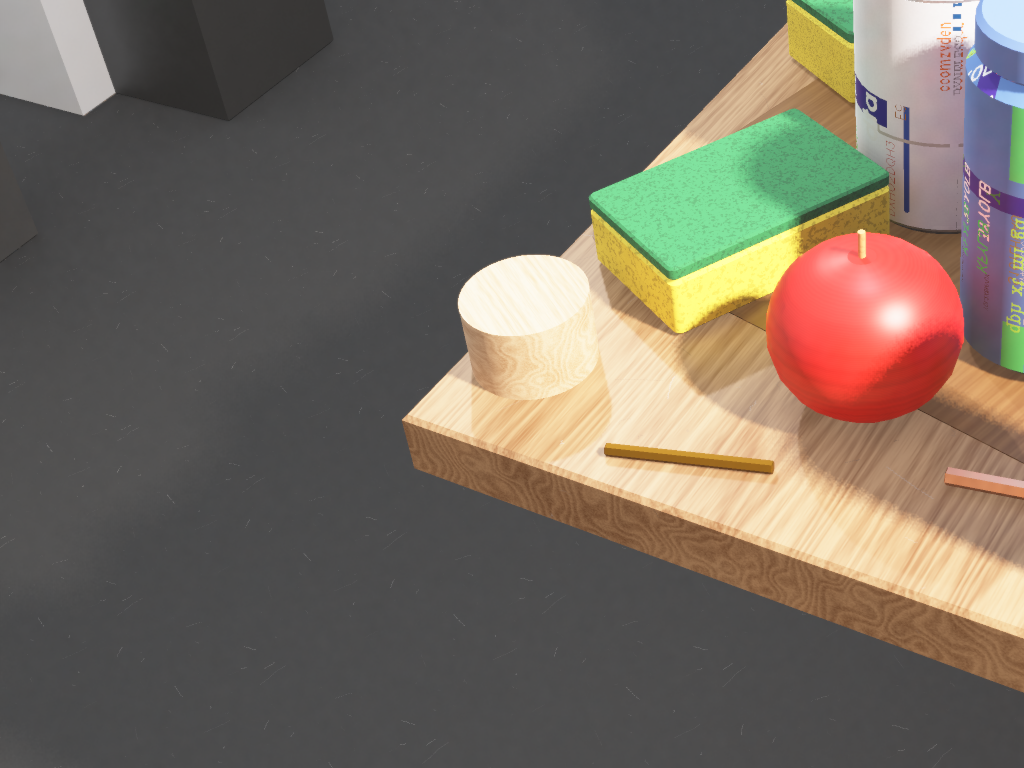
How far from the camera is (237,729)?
1.36 m

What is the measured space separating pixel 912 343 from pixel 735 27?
1.65 m

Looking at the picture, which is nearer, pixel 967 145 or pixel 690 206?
pixel 967 145

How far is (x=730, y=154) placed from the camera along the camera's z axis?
2.196 feet

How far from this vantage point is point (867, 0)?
0.61 meters

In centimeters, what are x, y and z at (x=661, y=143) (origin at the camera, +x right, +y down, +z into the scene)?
(17.7, -28.4, 193.8)

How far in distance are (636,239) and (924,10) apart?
0.14 m

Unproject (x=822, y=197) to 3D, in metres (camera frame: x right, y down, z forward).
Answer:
(0.120, -0.072, 0.636)

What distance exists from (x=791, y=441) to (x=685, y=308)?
0.07 m

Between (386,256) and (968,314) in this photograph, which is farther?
(386,256)

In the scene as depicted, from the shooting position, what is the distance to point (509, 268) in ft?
2.09

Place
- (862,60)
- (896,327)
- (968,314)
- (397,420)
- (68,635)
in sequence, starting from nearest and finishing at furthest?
(896,327), (968,314), (862,60), (68,635), (397,420)

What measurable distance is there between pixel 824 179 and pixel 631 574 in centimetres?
81.5

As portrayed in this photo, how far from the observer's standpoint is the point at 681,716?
1.30m

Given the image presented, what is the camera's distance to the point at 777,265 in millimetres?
640

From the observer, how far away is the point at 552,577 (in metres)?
1.43

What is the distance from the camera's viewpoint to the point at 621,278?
26.20 inches

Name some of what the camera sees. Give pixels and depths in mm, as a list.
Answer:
- sponge [735, 216]: 636 mm
- cylinder [529, 326]: 607 mm
